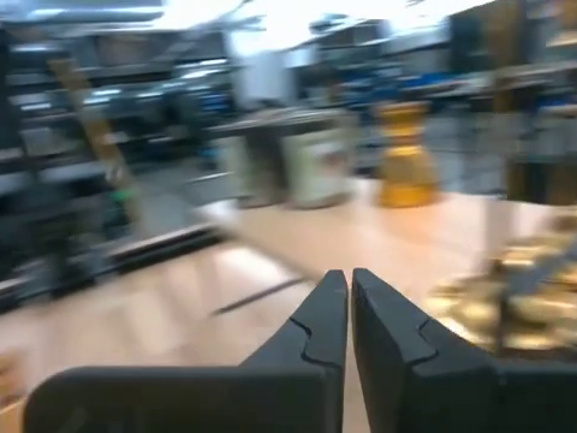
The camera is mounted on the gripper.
What depth does the camera see point <174, 31> at? Measure in cm. A rough figure will do. Say it as you would aloud. Four hundred seventy-nine centimetres.
For the log: distance between point <531, 78> and point <372, 373>? Measure in cm. A rough figure will do. Say it as you would aloud. Two hundred seventy-nine centimetres.
Which of these is closer to the viewer: point <238, 387> or point <545, 230>? Point <238, 387>.
